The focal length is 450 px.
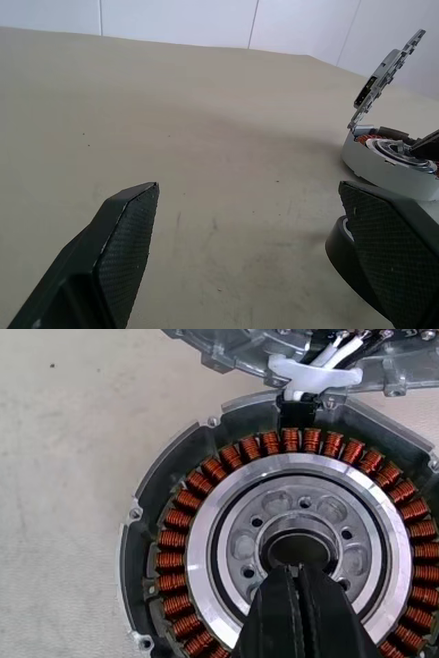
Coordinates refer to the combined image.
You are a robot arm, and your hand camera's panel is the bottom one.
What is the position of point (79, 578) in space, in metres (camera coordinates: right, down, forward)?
(-0.044, 0.027, 0.142)

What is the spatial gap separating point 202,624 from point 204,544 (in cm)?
2.0

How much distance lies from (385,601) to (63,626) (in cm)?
9.5

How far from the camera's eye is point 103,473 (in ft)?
0.51

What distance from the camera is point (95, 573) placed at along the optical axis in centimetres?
14.2

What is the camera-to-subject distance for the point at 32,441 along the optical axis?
161mm

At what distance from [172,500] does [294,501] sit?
0.03m

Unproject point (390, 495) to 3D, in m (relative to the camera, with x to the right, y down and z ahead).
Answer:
(0.046, 0.000, 0.117)

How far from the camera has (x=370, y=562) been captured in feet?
0.35

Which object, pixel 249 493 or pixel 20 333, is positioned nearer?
pixel 249 493

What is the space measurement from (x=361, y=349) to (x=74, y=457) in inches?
4.03

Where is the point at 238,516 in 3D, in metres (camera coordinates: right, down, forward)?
(0.005, 0.006, 0.117)

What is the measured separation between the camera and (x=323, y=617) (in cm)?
7.4

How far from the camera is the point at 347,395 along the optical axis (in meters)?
0.12

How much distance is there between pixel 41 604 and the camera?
13.9 cm

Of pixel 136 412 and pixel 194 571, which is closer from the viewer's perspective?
pixel 194 571

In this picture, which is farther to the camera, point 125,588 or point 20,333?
point 20,333

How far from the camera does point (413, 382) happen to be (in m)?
0.11

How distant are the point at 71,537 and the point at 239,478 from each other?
0.203 ft

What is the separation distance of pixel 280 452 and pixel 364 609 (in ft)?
0.16

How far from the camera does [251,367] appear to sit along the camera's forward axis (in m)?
0.12
